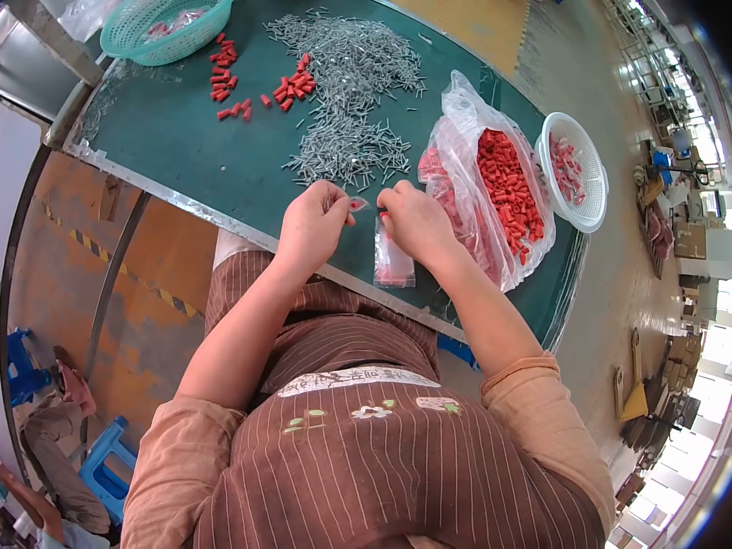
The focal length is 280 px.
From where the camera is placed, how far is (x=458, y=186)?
0.383 meters

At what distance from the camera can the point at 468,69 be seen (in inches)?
18.16

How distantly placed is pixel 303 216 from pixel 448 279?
185 mm

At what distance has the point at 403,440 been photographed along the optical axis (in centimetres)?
17.9

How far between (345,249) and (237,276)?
170 millimetres

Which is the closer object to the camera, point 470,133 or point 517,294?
point 470,133

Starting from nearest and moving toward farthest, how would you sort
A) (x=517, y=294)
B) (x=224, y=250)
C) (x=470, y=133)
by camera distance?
1. (x=470, y=133)
2. (x=224, y=250)
3. (x=517, y=294)

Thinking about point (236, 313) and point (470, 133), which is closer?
point (236, 313)

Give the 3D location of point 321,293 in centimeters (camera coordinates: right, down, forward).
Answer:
(-6.4, 2.8, 40.7)

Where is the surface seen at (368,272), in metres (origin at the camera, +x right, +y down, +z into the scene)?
(0.003, -0.003, 0.437)

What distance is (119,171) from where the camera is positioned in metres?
0.316

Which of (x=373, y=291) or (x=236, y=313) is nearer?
(x=236, y=313)

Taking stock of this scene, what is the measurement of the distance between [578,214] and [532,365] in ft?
1.630

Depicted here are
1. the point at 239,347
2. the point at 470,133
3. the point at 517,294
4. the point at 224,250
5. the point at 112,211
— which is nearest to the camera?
the point at 239,347

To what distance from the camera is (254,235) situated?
0.388 meters

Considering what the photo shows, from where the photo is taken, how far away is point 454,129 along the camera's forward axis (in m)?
0.371

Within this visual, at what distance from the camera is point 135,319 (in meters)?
0.946

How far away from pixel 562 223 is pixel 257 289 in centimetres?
66.6

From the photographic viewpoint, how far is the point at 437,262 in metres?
0.333

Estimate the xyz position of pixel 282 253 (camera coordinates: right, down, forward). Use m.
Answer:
(-0.087, -0.023, 0.286)

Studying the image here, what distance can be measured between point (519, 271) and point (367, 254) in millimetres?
279

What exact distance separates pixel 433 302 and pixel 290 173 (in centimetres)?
30.9

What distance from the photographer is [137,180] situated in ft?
1.075
